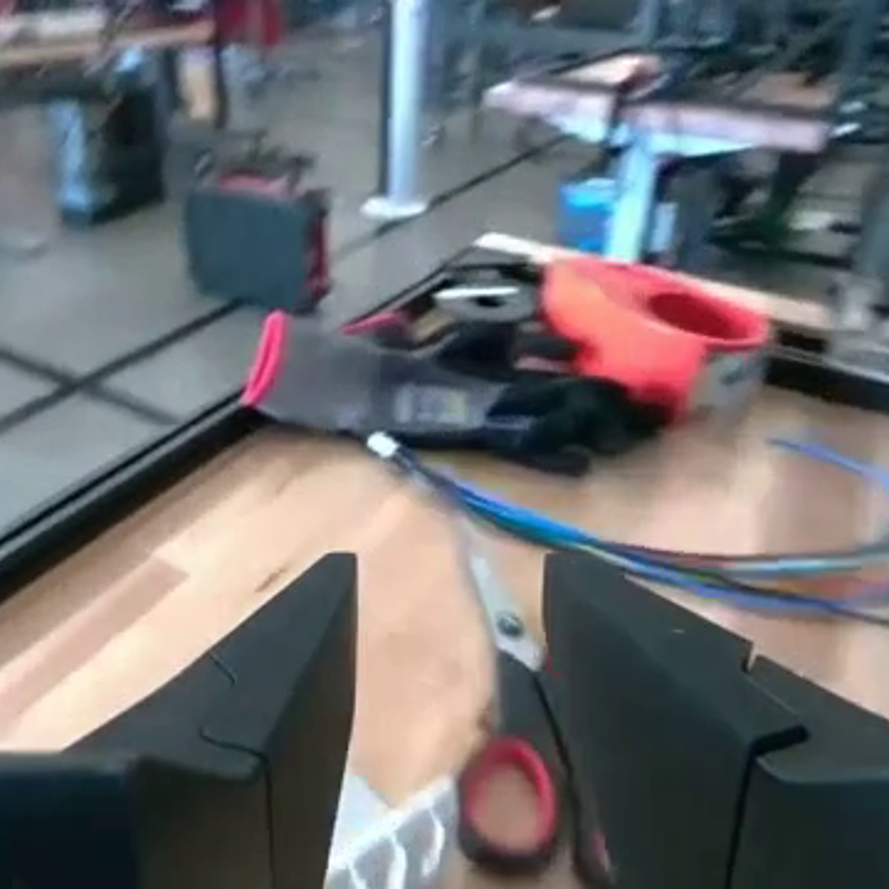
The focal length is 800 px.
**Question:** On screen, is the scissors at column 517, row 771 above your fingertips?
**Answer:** no

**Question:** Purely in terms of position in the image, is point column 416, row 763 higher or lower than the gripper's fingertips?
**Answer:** lower

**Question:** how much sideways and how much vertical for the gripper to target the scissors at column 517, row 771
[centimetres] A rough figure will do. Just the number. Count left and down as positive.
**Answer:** (-4, 15)

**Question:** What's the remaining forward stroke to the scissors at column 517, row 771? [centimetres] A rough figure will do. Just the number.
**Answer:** 13

